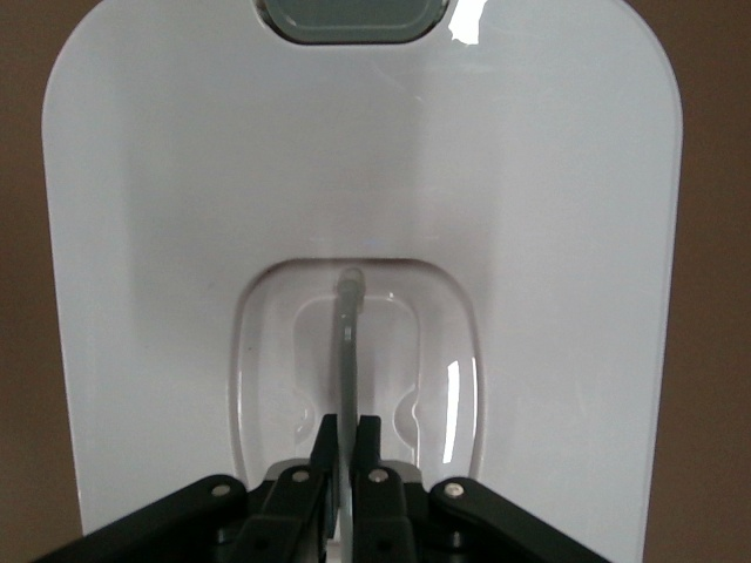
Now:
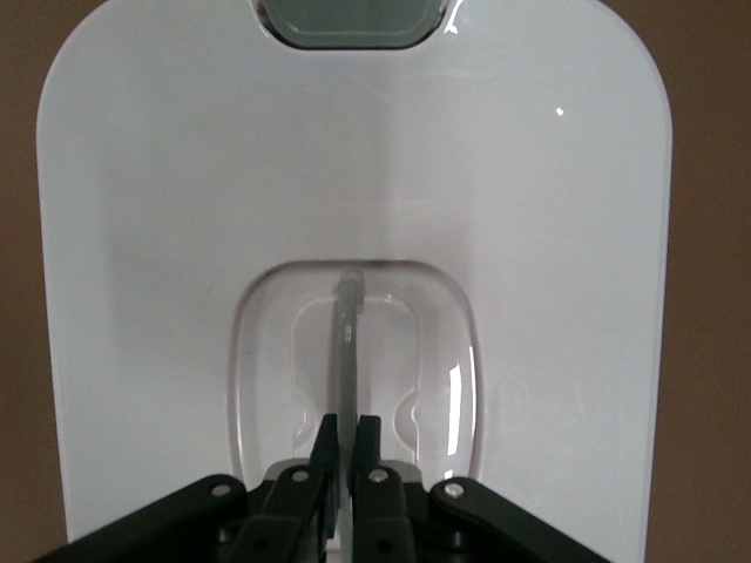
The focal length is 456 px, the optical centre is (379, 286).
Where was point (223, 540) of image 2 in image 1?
on the gripper
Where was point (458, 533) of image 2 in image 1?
on the gripper
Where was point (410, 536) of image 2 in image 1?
on the gripper
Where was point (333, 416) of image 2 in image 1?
on the gripper
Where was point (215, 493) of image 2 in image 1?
on the gripper
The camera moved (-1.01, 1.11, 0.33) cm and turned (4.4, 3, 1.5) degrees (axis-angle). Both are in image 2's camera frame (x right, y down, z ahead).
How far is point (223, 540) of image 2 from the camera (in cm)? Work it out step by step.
Same point in image 1: it moves with the camera, so can't triangulate
Estimated depth ~ 10.7 cm
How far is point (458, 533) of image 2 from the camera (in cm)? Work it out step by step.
Same point in image 1: it moves with the camera, so can't triangulate
Estimated depth ~ 10.3 cm
